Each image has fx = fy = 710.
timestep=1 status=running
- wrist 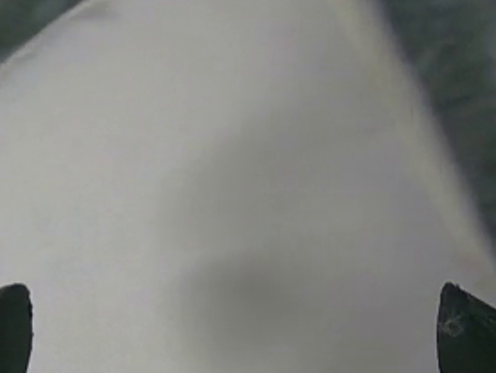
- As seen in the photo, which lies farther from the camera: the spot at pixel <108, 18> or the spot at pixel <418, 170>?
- the spot at pixel <108, 18>
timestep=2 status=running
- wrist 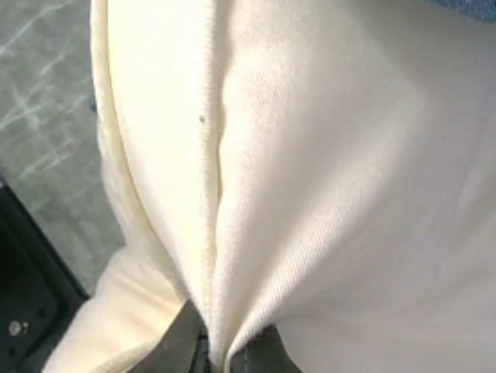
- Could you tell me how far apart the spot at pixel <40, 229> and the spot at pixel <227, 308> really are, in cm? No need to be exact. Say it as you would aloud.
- forty-three centimetres
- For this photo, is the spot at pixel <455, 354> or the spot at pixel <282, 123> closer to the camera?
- the spot at pixel <282, 123>
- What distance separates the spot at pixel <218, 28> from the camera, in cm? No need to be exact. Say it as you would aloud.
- thirteen centimetres
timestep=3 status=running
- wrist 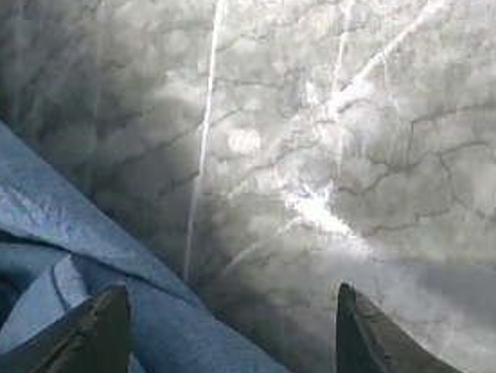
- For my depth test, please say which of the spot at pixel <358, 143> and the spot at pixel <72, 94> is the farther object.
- the spot at pixel <72, 94>
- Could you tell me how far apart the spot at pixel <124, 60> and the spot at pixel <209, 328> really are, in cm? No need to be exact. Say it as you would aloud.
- eight centimetres
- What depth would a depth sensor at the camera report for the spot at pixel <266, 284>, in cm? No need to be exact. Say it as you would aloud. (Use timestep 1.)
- twenty centimetres
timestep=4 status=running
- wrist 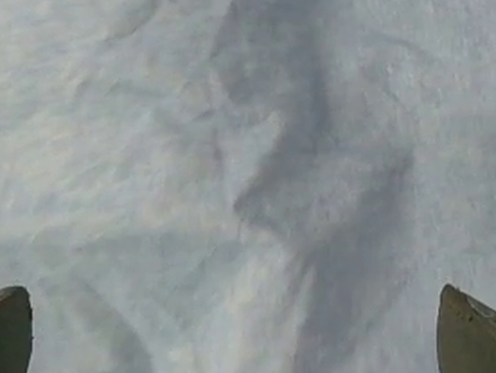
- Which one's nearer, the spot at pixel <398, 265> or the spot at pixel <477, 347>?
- the spot at pixel <477, 347>
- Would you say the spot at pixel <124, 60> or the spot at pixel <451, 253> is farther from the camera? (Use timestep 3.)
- the spot at pixel <124, 60>
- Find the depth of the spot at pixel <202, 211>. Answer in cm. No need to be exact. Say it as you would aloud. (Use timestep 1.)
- twenty centimetres
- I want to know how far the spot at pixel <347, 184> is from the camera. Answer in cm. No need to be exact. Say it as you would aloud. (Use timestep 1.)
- nineteen centimetres
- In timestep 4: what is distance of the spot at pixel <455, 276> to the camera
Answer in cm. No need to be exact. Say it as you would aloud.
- twenty-four centimetres
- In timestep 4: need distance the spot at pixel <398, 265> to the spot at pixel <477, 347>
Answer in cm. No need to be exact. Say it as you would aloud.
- thirteen centimetres
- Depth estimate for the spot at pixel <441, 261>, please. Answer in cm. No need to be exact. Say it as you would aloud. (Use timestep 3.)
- fifteen centimetres
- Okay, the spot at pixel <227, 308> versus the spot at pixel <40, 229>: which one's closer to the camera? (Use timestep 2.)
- the spot at pixel <227, 308>
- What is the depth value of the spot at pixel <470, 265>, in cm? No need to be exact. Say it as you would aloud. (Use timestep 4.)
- twenty-four centimetres
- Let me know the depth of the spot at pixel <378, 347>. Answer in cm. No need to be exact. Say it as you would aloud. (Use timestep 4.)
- twenty-four centimetres
